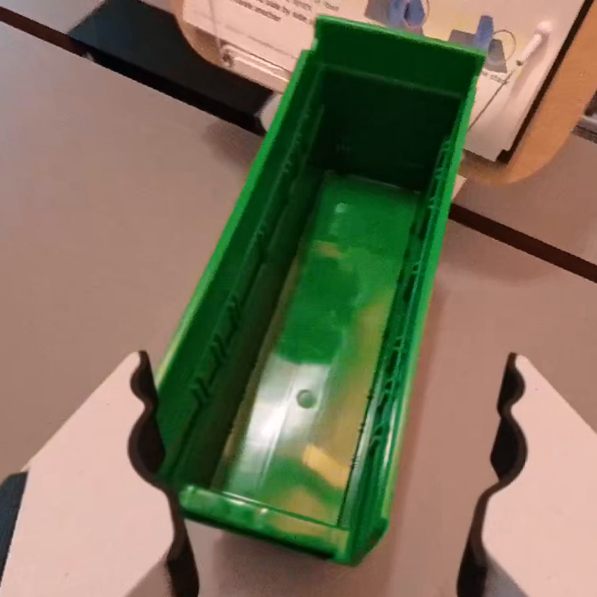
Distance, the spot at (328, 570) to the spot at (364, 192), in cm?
about 29.0 cm

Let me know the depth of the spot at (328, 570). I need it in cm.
about 29.0 cm

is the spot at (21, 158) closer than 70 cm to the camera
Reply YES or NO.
YES

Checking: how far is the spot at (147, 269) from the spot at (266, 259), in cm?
about 19.5 cm

